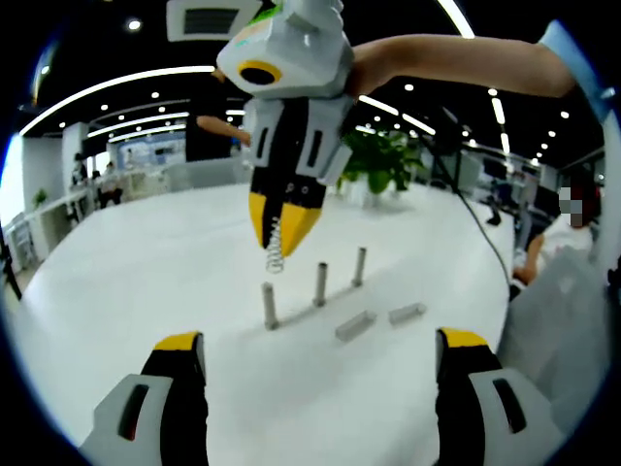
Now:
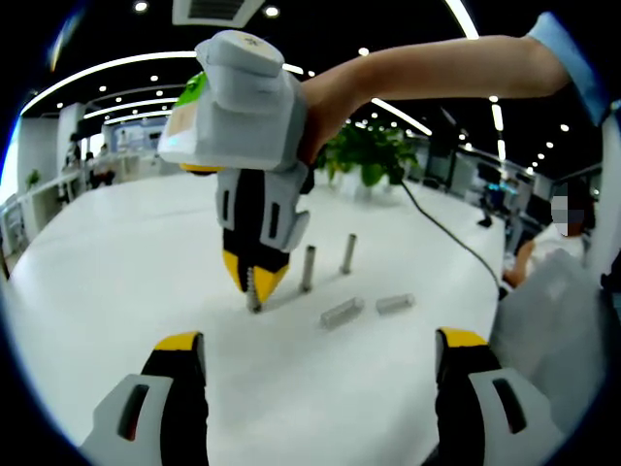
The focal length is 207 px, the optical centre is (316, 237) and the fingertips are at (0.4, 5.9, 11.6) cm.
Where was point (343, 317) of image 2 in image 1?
[356, 330]
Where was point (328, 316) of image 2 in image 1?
[341, 330]
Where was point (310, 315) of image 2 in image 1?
[324, 329]
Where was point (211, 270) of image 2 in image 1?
[224, 289]
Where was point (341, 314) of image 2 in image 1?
[353, 326]
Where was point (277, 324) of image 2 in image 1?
[292, 339]
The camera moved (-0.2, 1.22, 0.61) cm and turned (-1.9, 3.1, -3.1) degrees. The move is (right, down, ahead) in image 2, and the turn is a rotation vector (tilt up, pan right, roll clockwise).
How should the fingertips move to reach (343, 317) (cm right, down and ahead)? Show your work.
In image 1: (356, 330)
Lens distortion: small
Without the rotation = (356, 330) rotated by (1.9, -3.1, 3.1) degrees = (339, 323)
Shift in y = 323 - 317 = 6 px, too small to triangulate
Depth by eye ≈ 21.0 cm
Right of the camera ≈ 2.9 cm
Down from the camera ≈ 8.6 cm
From the fingertips = (right, down, depth) - fingertips = (2.9, 8.6, 21.0) - (0.4, 5.9, 11.6) = (2.5, 2.7, 9.4) cm
Is that point where the fingertips would close? no
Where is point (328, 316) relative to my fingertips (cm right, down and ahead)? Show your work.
In image 1: (341, 330)
Lens distortion: small
Without the rotation = (341, 330) rotated by (1.9, -3.1, 3.1) degrees = (325, 322)
Shift in y = 322 - 316 = 6 px, too small to triangulate
Depth by eye ≈ 20.0 cm
Right of the camera ≈ 1.2 cm
Down from the camera ≈ 8.1 cm
From the fingertips = (right, down, depth) - fingertips = (1.2, 8.1, 20.0) - (0.4, 5.9, 11.6) = (0.8, 2.2, 8.4) cm
Is that point where the fingertips would close? no
